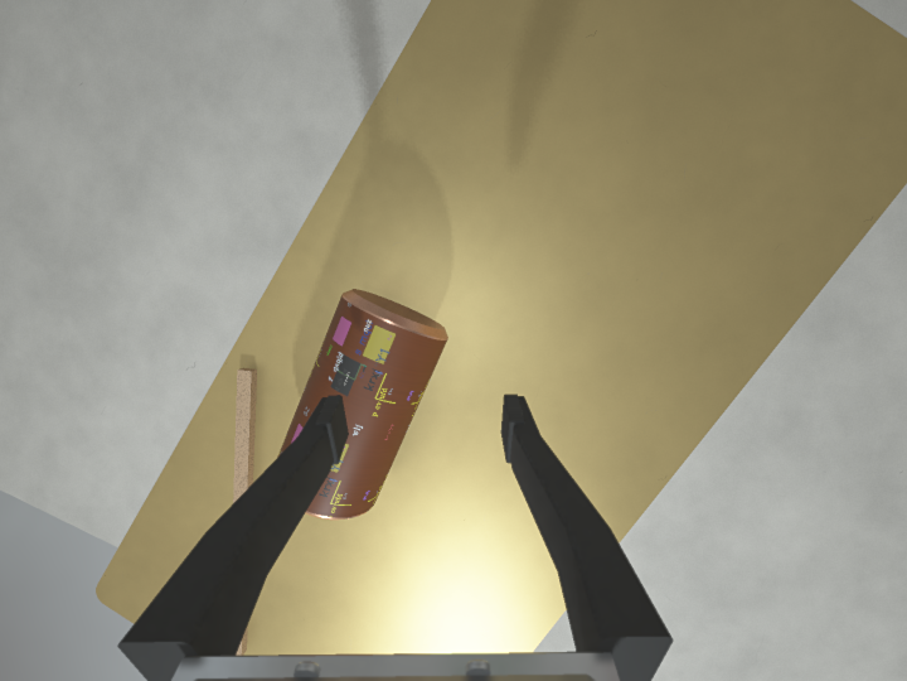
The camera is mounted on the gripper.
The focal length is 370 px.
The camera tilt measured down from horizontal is 83 degrees.
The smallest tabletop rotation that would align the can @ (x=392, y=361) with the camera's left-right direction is 66 degrees.
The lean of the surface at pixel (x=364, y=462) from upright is 53 degrees.
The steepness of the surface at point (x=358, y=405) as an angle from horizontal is 10 degrees.
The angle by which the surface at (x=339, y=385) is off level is 14 degrees.
